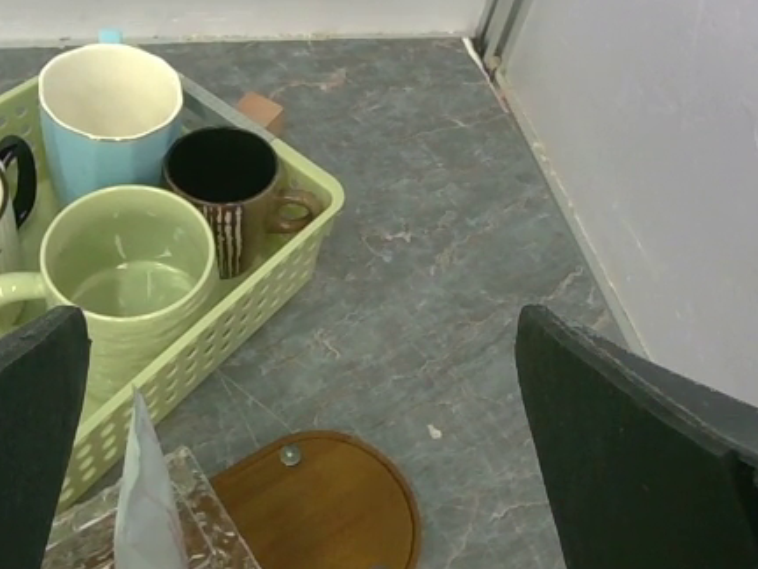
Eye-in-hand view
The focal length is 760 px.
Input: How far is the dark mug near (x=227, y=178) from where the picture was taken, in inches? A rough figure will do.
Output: around 18 in
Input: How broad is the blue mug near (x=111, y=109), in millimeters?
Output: around 85 mm
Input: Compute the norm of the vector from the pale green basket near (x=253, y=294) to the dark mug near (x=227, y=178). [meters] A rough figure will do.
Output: around 0.08 m
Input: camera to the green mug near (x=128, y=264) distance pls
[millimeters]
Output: around 472 mm
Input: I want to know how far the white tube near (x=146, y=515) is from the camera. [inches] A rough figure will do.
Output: around 10 in
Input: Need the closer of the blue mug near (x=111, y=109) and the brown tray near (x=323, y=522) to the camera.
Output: the brown tray
